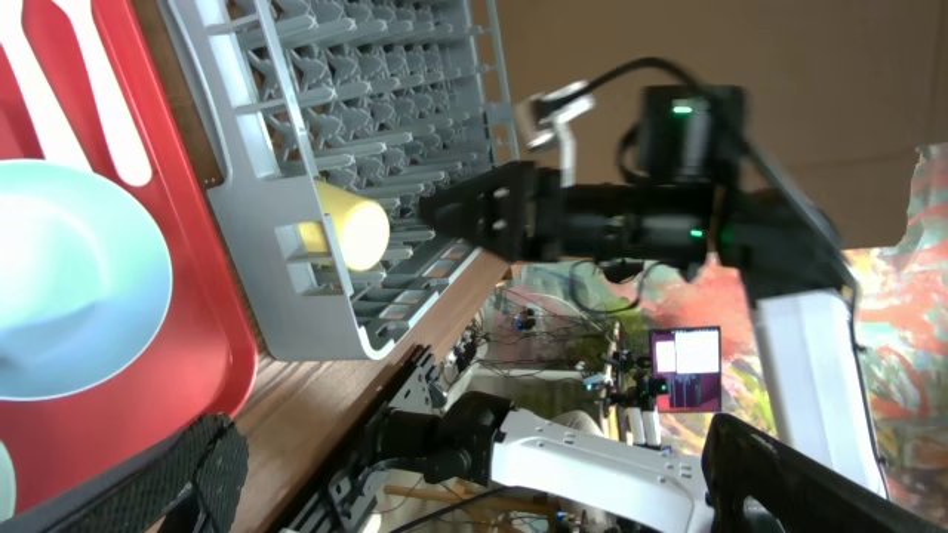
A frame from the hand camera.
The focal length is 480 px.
Operator: So in this frame, is the blue plate located at (83, 249) off to the right or the left of the gripper?
Robot: left
Operator: Which side of the frame should the red tray located at (70, 436) be slid toward to align with the gripper?
Robot: right
Operator: For the gripper to reach the red tray located at (70, 436), is the correct image-space direction down or up?
Robot: down
Operator: Which vertical direction in the image is the blue plate located at (83, 249) from the red tray located at (70, 436)? Answer up or down.
Robot: up
